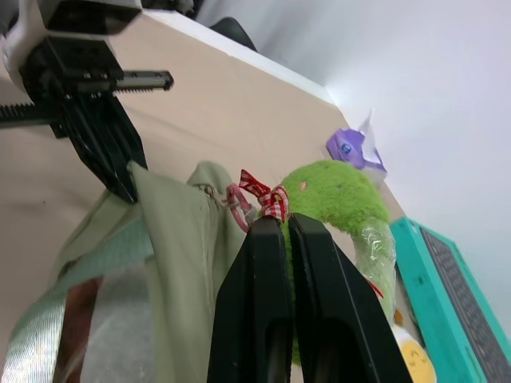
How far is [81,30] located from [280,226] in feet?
0.57

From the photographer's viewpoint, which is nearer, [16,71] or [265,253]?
[265,253]

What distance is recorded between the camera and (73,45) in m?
0.18

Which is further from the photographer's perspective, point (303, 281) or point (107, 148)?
point (107, 148)

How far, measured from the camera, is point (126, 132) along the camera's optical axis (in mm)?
199

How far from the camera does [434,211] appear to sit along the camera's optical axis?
2.255 ft

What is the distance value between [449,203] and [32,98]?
730mm

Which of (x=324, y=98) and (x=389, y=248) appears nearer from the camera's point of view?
(x=389, y=248)

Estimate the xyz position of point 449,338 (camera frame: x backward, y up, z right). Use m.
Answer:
(-0.423, -0.198, 0.266)

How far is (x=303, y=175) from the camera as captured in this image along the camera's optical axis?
0.12m

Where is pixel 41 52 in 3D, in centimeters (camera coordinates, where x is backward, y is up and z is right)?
(-17.4, 7.6, -11.5)

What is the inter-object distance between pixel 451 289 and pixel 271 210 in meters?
0.52

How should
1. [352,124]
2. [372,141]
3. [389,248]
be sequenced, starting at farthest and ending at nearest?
[352,124] → [372,141] → [389,248]

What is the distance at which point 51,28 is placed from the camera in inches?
6.76

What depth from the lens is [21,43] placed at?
0.17 meters

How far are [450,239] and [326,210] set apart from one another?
2.198 ft

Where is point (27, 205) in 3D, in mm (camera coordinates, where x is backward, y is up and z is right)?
(-279, -13, -196)

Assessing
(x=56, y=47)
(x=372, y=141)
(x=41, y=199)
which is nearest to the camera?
(x=56, y=47)

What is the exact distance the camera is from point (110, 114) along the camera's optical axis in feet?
0.65

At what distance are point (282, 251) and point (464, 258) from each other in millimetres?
702

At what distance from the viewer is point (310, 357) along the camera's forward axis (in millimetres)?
66

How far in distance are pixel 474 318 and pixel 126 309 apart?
529 mm

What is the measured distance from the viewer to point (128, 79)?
0.20 m
